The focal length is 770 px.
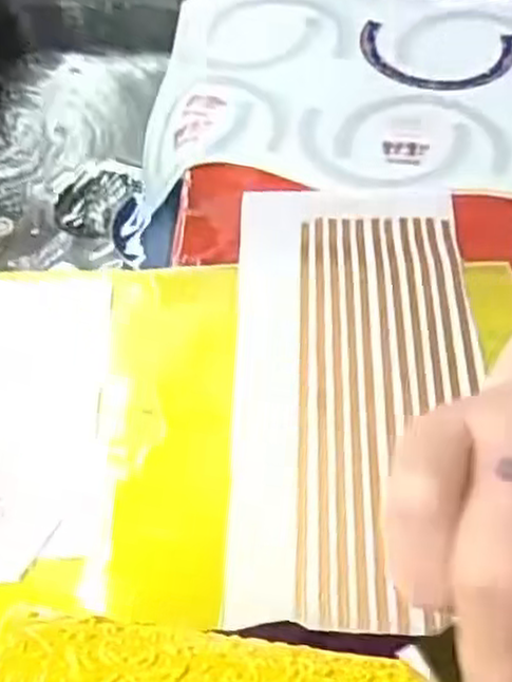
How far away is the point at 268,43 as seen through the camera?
61.1 centimetres

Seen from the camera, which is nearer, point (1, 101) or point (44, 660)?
point (44, 660)

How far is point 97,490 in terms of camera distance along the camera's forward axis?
14.46 inches

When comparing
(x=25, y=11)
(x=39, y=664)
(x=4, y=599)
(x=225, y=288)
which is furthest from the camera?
(x=25, y=11)

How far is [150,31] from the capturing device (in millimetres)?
835

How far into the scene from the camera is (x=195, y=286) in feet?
1.475

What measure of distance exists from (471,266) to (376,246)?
0.192 feet

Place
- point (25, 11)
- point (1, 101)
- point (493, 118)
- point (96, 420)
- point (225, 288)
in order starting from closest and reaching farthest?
point (96, 420)
point (225, 288)
point (493, 118)
point (1, 101)
point (25, 11)

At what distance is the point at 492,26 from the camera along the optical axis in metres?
0.613

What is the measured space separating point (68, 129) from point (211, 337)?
326 millimetres

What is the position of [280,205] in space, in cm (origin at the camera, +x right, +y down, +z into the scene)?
(1.5, -7.9, 49.5)

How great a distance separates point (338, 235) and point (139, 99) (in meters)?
0.323

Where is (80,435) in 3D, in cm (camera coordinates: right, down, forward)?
(-8.8, 4.9, 38.7)

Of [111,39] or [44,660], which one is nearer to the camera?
[44,660]

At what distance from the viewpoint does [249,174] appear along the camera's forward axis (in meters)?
0.514

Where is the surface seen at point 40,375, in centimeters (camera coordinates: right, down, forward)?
(-11.3, 2.0, 41.3)

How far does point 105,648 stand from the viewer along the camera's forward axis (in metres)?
0.194

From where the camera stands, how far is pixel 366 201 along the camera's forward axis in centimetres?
49.4

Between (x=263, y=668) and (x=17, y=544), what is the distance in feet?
0.625

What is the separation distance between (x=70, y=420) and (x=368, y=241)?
0.678 ft

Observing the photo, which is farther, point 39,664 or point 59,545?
point 59,545

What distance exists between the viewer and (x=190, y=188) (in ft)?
1.663
